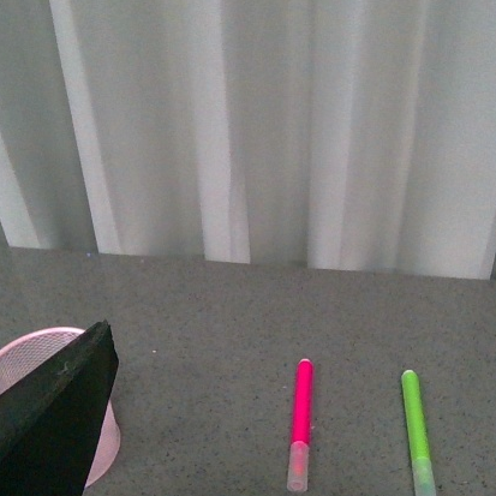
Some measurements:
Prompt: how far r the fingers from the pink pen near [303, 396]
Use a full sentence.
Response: The pink pen near [303, 396] is located 359 mm from the end effector's fingertips.

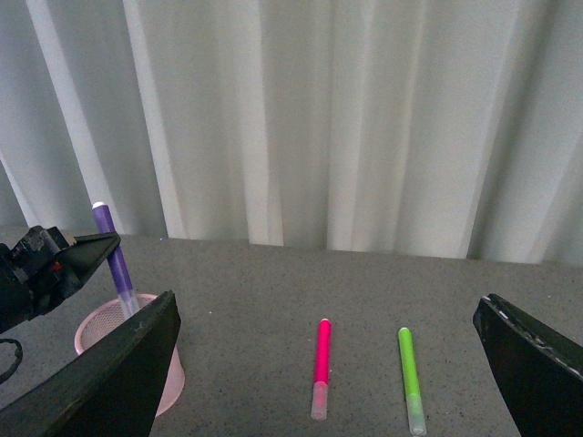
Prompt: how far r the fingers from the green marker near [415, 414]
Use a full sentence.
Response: The green marker near [415, 414] is located 328 mm from the end effector's fingertips.

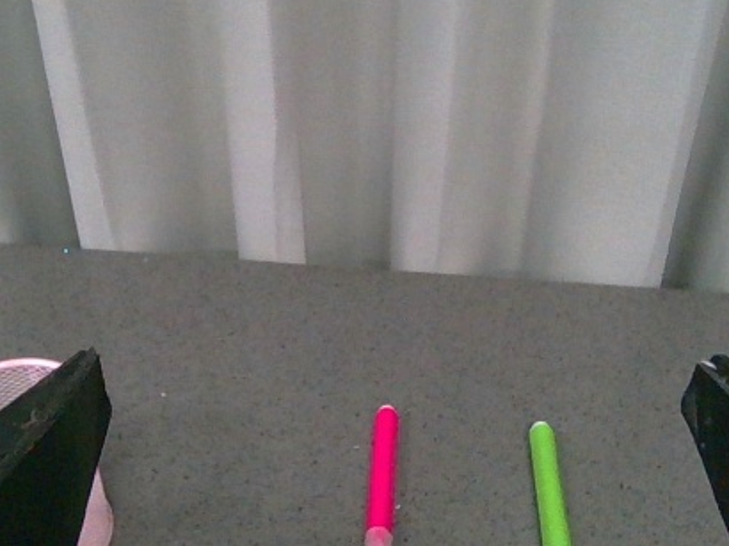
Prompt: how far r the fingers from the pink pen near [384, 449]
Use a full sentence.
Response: The pink pen near [384, 449] is located 366 mm from the end effector's fingertips.

